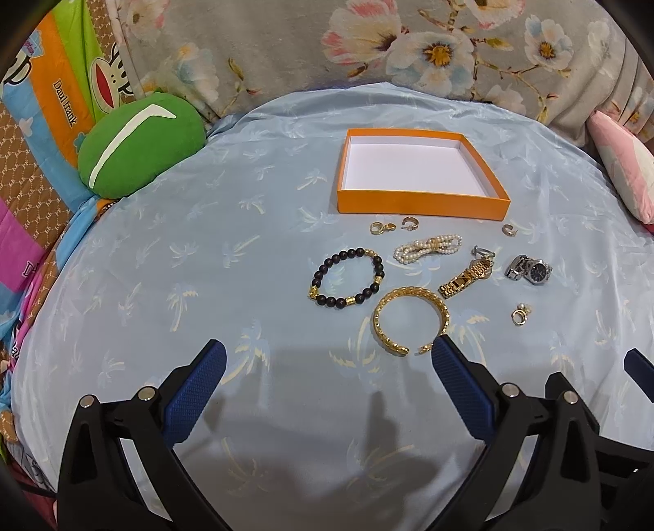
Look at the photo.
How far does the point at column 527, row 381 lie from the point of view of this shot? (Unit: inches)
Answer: 5.2 in
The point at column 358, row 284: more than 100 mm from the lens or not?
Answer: yes
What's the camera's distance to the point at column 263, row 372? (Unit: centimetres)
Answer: 17.1 cm
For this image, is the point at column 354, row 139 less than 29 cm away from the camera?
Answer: no
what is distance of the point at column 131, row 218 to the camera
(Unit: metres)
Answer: 0.358 m
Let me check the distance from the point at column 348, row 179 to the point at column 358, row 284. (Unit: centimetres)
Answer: 17.5 cm
